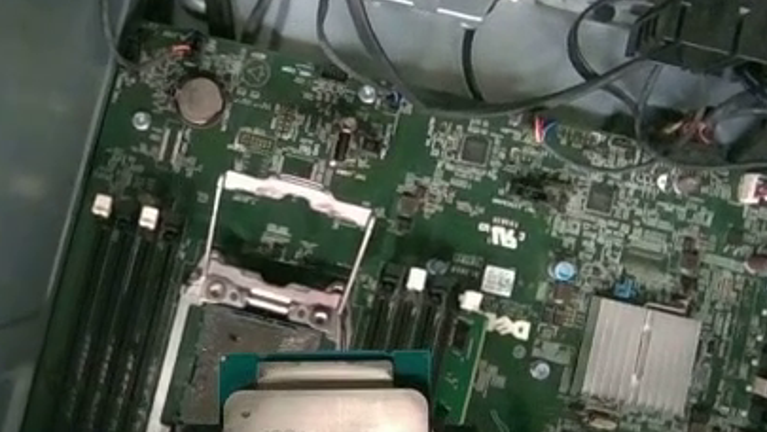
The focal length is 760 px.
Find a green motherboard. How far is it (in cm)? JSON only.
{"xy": [586, 306], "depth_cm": 32.5}
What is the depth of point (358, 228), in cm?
32.9
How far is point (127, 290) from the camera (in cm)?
32.7
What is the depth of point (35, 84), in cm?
25.1
